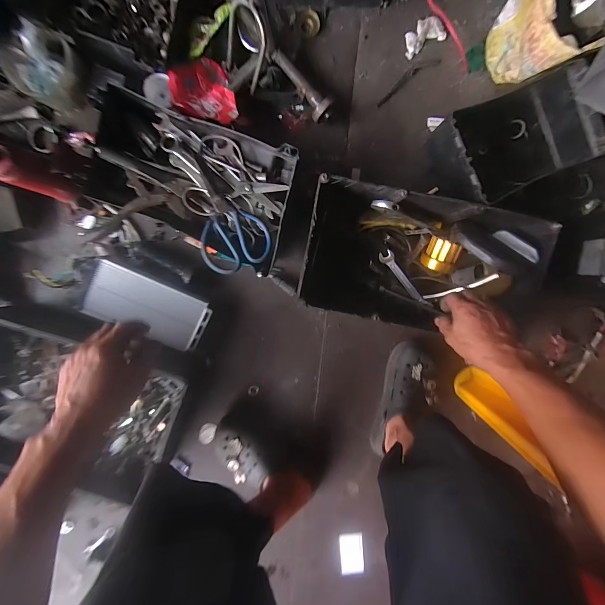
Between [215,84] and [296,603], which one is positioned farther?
[296,603]

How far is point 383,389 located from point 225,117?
607 millimetres

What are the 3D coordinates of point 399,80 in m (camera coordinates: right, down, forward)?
(0.187, -0.427, 0.622)

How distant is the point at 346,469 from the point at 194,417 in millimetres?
349

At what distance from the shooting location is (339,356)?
2.255 feet

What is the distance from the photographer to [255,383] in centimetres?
68.5

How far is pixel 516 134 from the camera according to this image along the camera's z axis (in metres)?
0.63

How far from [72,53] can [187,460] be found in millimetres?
796

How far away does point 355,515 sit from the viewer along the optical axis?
0.72 meters

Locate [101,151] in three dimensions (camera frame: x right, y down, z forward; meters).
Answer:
(-0.343, -0.258, 0.552)

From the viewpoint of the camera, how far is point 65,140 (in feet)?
2.00

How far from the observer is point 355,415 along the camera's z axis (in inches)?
27.84

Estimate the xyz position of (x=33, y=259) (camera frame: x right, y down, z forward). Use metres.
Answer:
(-0.534, -0.085, 0.642)

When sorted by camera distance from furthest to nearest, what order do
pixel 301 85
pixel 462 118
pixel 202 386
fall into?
pixel 202 386
pixel 301 85
pixel 462 118

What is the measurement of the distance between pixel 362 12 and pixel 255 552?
933 mm

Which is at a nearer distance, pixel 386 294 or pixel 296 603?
pixel 386 294

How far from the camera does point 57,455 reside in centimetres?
27.7

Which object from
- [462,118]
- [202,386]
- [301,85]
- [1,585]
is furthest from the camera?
[202,386]

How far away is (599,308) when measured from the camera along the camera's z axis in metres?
0.68

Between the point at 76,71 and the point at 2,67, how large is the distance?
0.11m

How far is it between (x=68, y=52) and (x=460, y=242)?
74.8 centimetres

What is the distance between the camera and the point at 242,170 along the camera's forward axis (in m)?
0.58
